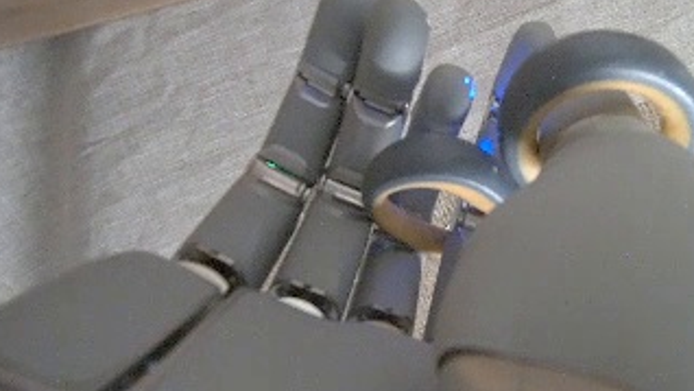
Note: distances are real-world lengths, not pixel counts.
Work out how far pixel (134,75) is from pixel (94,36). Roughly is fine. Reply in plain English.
The distance separating pixel (134,75) and pixel (94,36) is roughly 5 centimeters.

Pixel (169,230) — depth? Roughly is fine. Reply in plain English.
The estimated depth of pixel (169,230) from the camera is 56 centimeters.

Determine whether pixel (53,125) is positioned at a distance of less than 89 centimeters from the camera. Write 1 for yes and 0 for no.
1

